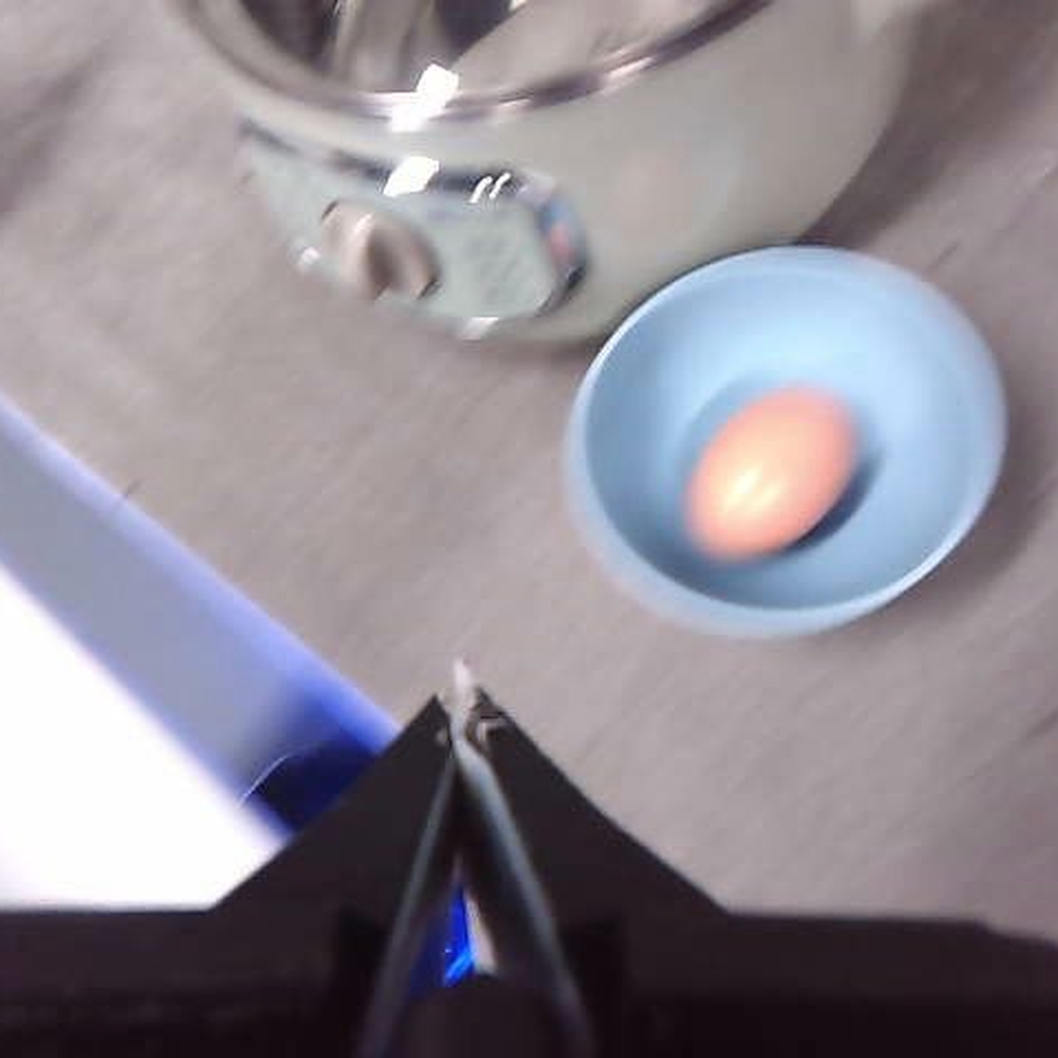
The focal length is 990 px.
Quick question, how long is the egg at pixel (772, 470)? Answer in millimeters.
Maybe 63 mm.
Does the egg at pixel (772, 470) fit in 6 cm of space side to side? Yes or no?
Yes
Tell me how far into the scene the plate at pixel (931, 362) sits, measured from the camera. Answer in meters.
Around 0.305 m.
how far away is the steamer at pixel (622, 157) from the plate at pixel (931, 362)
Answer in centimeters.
It's about 11.5 cm.
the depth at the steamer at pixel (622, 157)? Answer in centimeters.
Its depth is about 27.8 cm.
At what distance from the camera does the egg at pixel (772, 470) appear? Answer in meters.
0.314 m or so.
